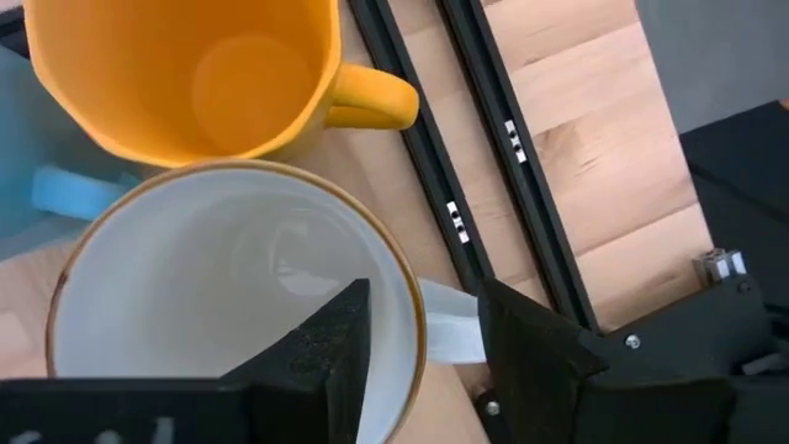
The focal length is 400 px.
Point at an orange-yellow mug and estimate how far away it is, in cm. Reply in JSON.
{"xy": [192, 80], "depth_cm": 19.1}
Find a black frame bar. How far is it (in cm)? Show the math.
Position in the image: (466, 24)
Edges: (502, 173), (537, 160)
Size in pixels = sqrt((537 - 502)**2 + (173 - 160)**2) = 37 px
Physical size ~ 2.4 cm
Depth = focal length * physical size / size in pixels = 400 * 2.4 / 37 = 25.9 cm
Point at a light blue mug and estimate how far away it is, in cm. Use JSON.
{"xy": [64, 179], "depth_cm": 12.8}
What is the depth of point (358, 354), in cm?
8.2
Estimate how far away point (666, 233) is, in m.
0.289
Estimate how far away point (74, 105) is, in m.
0.113
